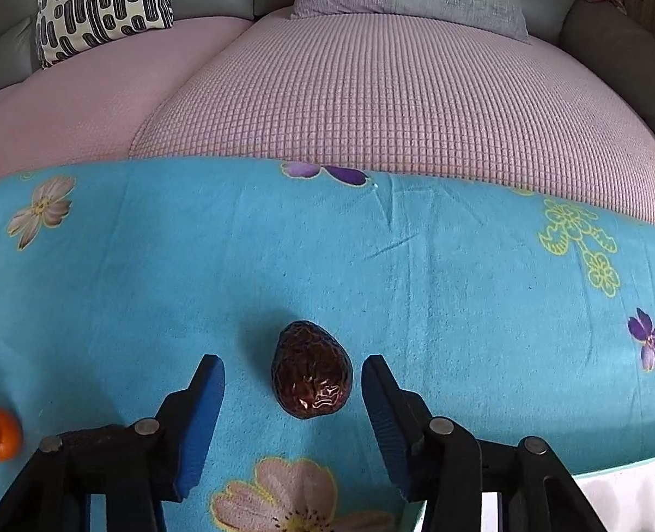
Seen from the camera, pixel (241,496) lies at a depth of 5 inches.
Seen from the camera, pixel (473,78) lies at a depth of 11 inches.
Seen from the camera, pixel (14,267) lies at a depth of 7 inches.
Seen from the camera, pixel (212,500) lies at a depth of 5 inches.
